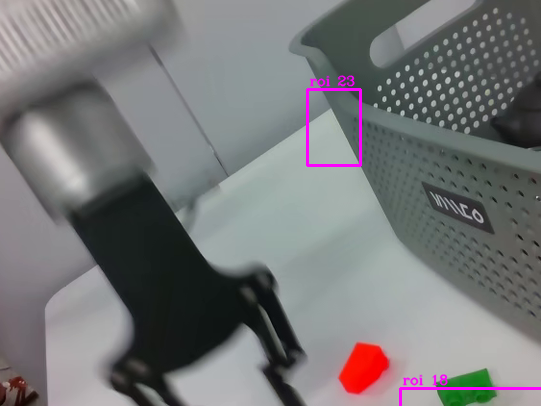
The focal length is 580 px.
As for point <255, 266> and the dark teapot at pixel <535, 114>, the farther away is point <255, 266>.
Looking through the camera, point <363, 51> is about 472 millimeters away.
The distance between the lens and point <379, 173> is 423 millimeters.
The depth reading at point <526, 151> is 249 millimeters.
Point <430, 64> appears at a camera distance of 500 millimeters.
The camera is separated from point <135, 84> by 749 millimeters.
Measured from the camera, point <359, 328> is 442 millimeters away.
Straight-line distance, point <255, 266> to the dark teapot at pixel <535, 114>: 287 millimeters.
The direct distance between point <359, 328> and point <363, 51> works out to 220 millimeters.
